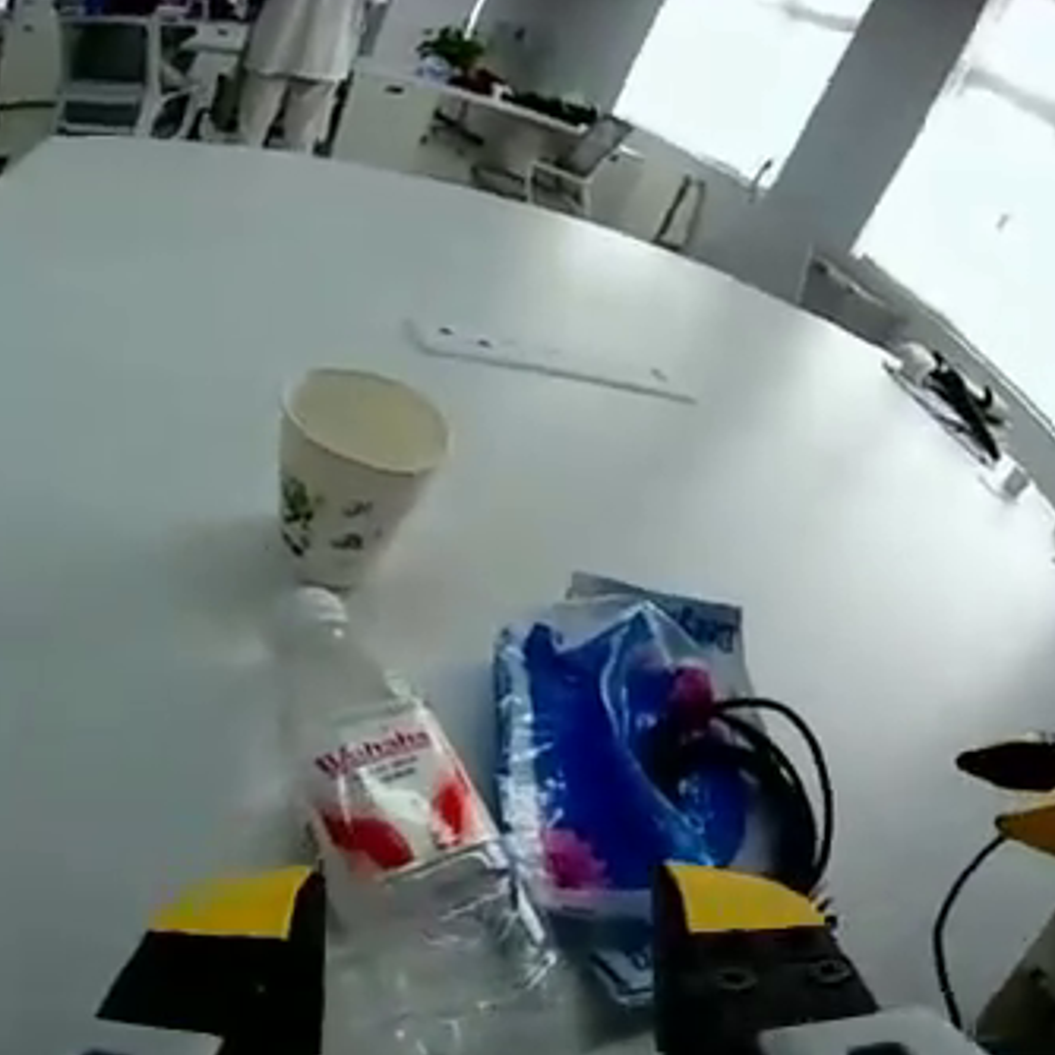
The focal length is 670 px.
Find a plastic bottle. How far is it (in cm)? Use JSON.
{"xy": [446, 936], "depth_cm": 18.4}
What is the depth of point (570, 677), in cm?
28.3
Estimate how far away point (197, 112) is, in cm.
205.4
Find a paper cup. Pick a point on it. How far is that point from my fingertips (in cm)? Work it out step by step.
Where the fingertips would meet: at (477, 838), depth ≈ 12.4 cm
Paper cup: at (333, 491), depth ≈ 25.4 cm
Ahead = object depth − fingertip depth = 25.4 − 12.4 = 13.0 cm
Right of the fingertips ≈ -5.9 cm
Down from the fingertips ≈ -8.6 cm
Total distance = √(ahead² + right² + down²) = √(13.0² + (-5.9)² + (-8.6)²) = 16.7 cm
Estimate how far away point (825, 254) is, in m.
2.480
